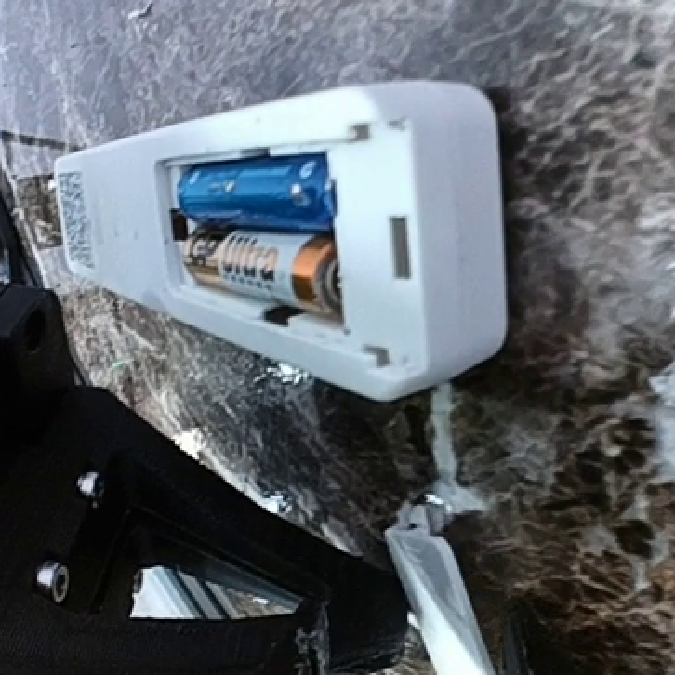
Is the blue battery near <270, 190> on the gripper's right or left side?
Left.
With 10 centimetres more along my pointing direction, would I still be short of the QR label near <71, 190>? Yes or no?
No.
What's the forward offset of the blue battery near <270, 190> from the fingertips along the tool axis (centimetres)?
Around 1.6 centimetres.
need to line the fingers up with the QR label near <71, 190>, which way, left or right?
Left.
